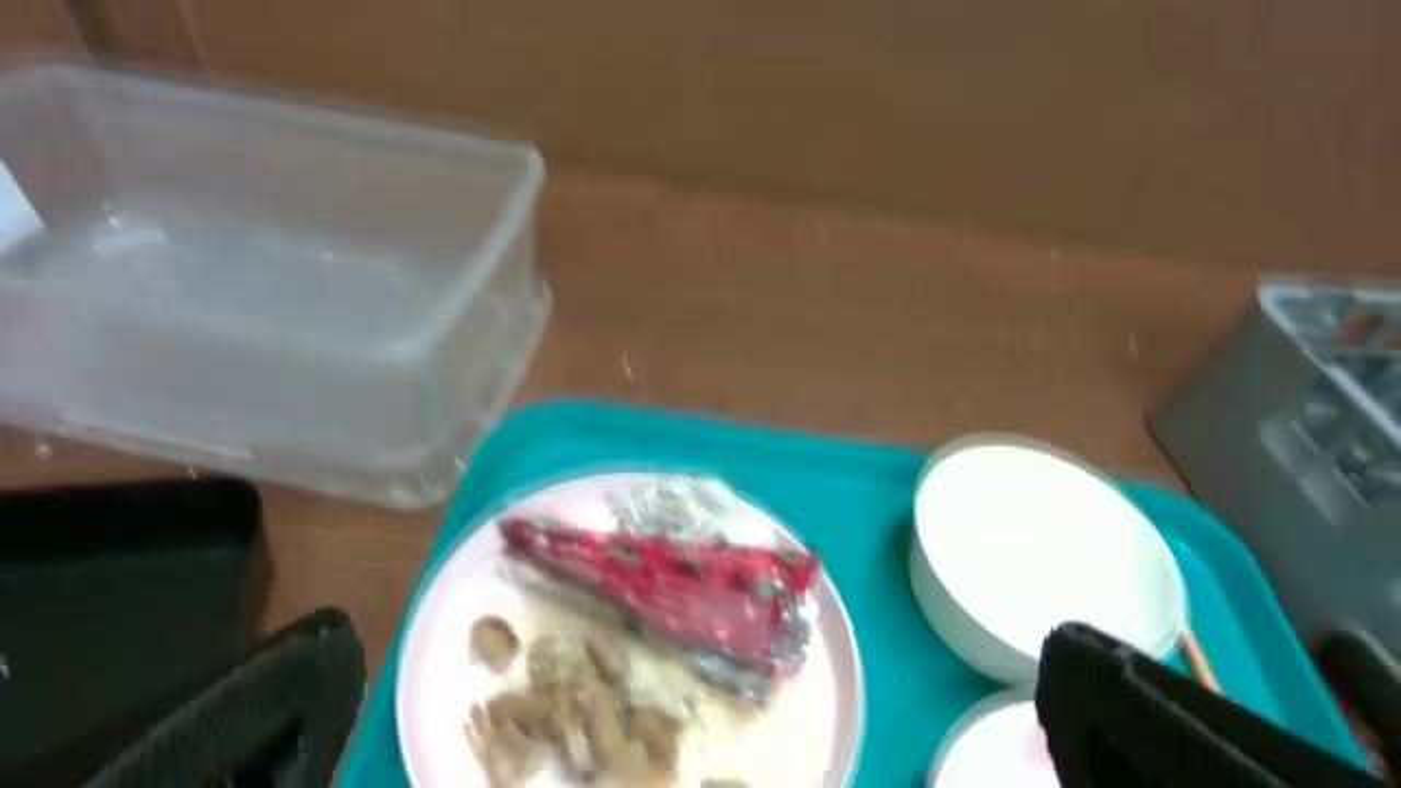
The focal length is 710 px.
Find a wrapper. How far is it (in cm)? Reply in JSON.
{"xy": [697, 589], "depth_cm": 28.4}
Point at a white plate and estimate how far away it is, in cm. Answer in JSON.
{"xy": [795, 751], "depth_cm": 28.2}
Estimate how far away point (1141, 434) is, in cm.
45.6
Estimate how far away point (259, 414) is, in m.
0.334
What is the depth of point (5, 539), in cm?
29.5
